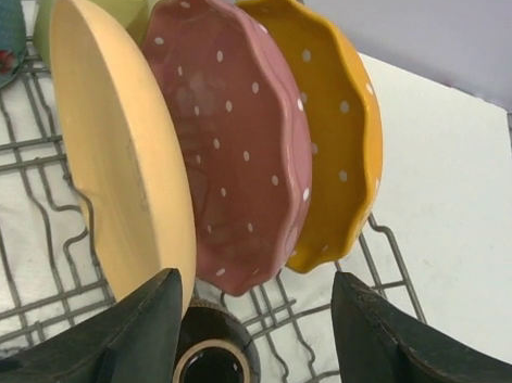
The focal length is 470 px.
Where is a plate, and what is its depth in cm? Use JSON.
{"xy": [340, 101], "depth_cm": 27.3}
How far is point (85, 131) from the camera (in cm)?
32.7
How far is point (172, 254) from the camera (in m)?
0.20
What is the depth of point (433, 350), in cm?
8.2
